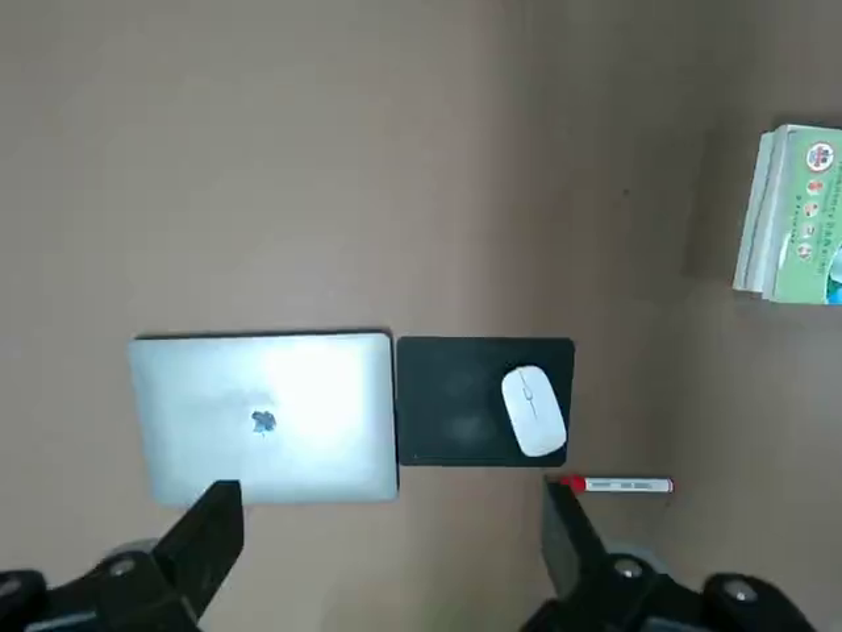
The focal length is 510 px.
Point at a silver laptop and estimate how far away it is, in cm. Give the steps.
Position in the image: (287, 415)
Opposite edges: (141, 423), (393, 416)
Size in pixels = sqrt((393 - 141)^2 + (423 - 416)^2) = 252 px
True size ≈ 30.3 cm
Depth = focal length * true size / size in pixels = 510 * 30.3 / 252 = 61.3 cm
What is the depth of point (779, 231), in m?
0.531
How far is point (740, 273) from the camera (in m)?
0.576
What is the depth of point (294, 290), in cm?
58.5
